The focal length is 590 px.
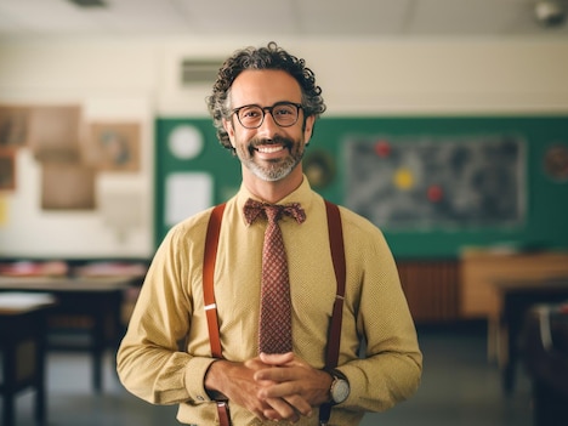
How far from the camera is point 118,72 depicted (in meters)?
5.98

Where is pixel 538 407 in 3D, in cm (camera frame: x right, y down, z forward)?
(141, 108, 327)

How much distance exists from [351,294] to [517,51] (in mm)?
5568

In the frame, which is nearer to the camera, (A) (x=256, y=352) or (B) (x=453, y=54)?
(A) (x=256, y=352)

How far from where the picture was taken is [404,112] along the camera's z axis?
6.06m

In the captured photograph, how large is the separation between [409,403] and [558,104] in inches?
152

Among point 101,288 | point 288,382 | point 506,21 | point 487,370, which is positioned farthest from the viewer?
point 506,21

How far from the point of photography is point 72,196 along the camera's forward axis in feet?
19.5

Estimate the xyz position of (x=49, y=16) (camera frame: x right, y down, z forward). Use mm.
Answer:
(-2151, -1800, 5324)

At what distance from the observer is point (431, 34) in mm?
5869

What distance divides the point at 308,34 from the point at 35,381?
4.06m

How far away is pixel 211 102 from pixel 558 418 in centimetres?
283

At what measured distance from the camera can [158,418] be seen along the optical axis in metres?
3.41

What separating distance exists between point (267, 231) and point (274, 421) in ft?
1.33

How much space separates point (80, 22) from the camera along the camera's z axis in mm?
5485

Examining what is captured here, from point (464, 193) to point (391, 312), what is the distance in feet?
16.6

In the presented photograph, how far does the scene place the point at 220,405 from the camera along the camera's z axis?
1231mm

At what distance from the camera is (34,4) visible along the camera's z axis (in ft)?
16.5

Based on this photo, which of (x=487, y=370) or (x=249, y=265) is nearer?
(x=249, y=265)

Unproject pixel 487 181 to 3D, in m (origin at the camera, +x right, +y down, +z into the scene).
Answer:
(2.09, -0.32, 6.08)

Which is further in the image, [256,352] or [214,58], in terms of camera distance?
[214,58]

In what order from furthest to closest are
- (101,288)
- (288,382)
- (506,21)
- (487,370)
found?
(506,21) → (487,370) → (101,288) → (288,382)

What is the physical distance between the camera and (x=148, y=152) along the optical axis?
5.94 metres
